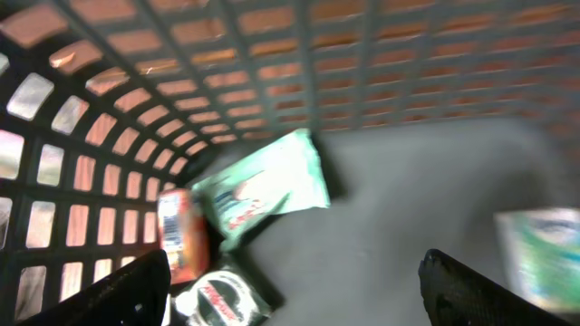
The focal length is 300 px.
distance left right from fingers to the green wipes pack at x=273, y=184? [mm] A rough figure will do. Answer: left 16
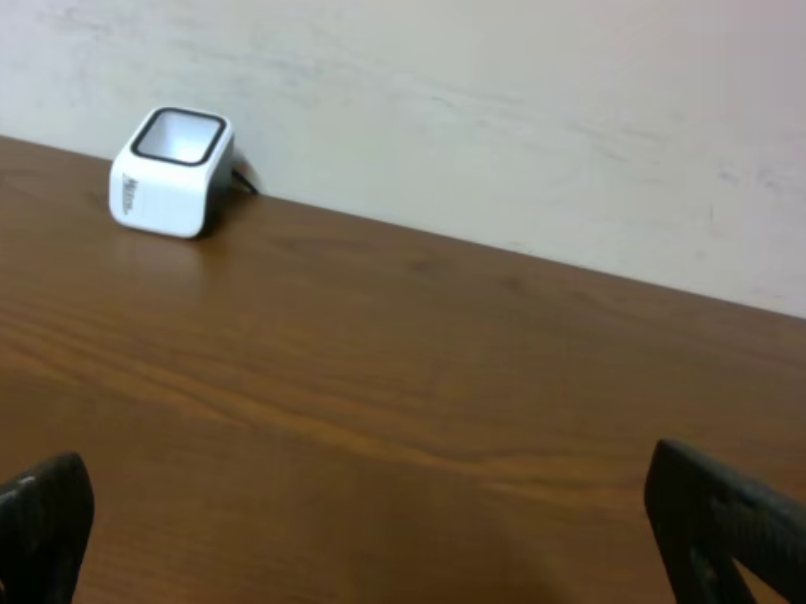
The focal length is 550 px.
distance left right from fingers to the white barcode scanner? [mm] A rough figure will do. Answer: left 169
